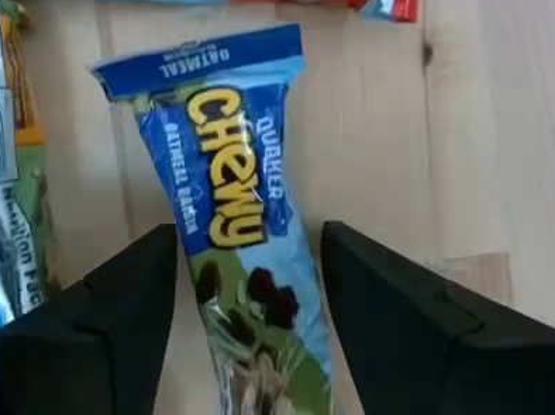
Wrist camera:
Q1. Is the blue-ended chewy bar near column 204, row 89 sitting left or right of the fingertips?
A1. left

